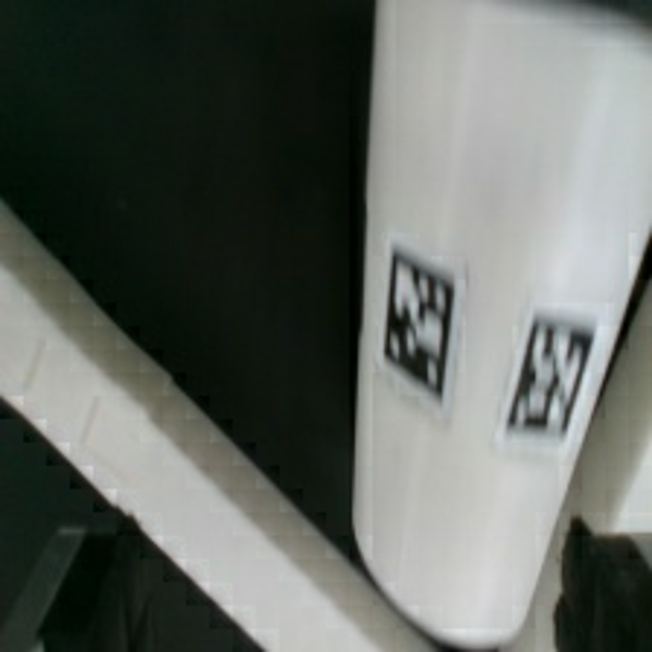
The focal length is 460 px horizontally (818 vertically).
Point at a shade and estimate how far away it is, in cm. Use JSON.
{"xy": [496, 292], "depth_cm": 11.2}
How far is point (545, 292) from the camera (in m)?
0.11
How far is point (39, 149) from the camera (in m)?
0.17
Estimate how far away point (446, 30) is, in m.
0.11
